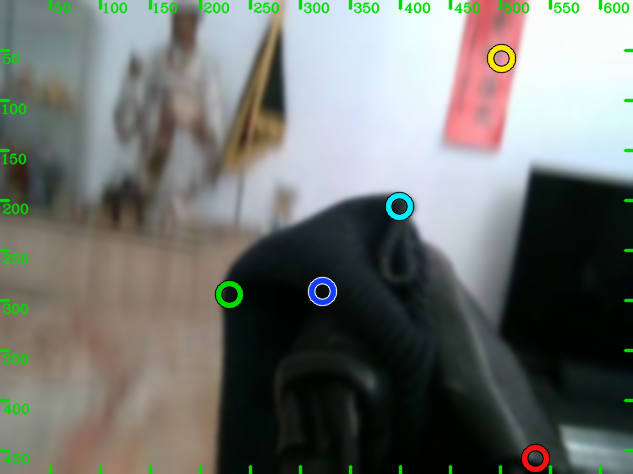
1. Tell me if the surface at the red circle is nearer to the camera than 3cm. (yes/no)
no
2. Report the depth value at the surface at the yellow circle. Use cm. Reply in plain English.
The camera is separated from the surface at the yellow circle by 134.9cm.
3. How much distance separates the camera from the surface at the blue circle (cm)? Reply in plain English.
In this image, the depth of the surface at the blue circle is roughly 6.4cm.
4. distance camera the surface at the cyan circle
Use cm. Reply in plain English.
The depth at the surface at the cyan circle is 7.2cm.
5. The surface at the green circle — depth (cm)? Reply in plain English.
The distance from the camera to the surface at the green circle is 8.1cm.
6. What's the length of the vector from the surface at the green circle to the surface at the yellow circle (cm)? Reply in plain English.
The straight-line distance between the surface at the green circle and the surface at the yellow circle is 154.4cm.
